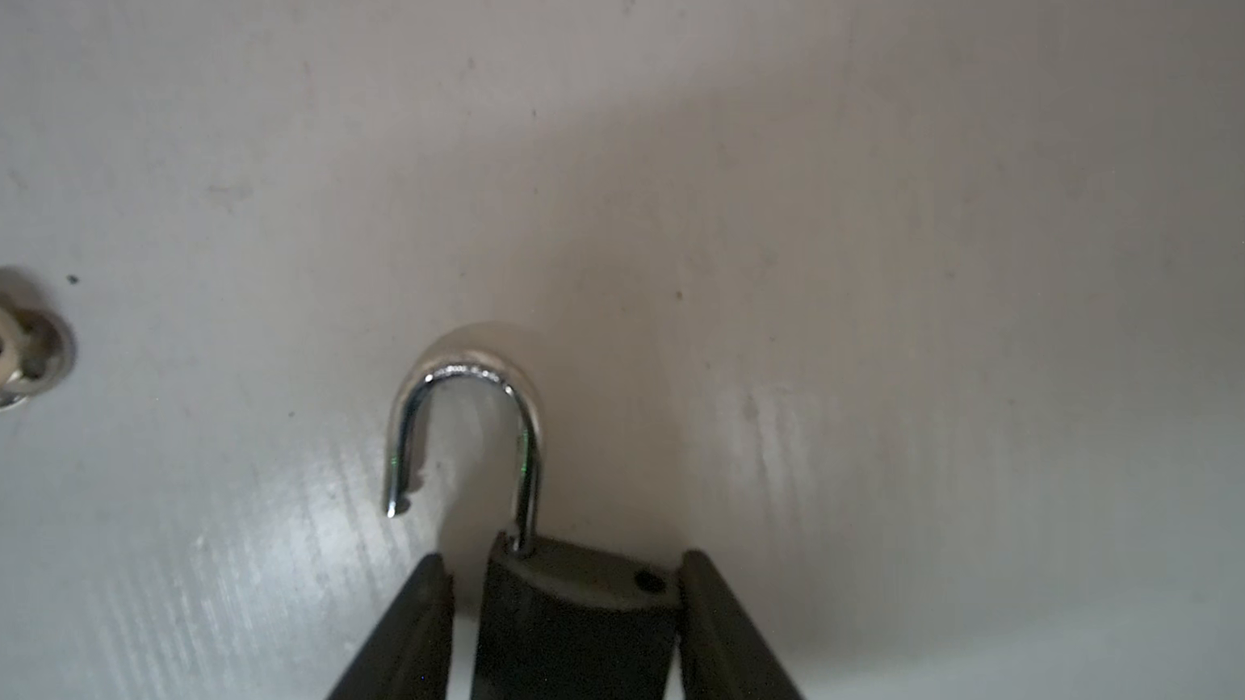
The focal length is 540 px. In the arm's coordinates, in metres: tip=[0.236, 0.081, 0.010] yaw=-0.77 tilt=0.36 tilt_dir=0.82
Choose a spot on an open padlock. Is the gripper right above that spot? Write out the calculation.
Open padlock: pixel (572, 647)
Going straight down, the gripper lands at: (560, 583)
Offset right in the image ≈ 0.001 m
Offset up in the image ≈ -0.003 m
Image right, in the arm's axes = (cos(yaw), sin(yaw)) = (cos(-0.77), sin(-0.77)) = (0.718, -0.696)
Image up, in the arm's axes = (-sin(yaw), cos(yaw)) = (0.696, 0.718)
Move = offset right * image right + offset up * image up = 0.001 * (0.718, -0.696) + (-0.003) * (0.696, 0.718) = (-0.001, -0.003) m
Target = tip + move = (0.236, 0.081) + (-0.001, -0.003) = (0.235, 0.078) m
Length of the move = sqrt((-0.001)^2 + (-0.003)^2) = 0.003 m
Lined up (within 0.02 m)? 0.003 < 0.02, so yes
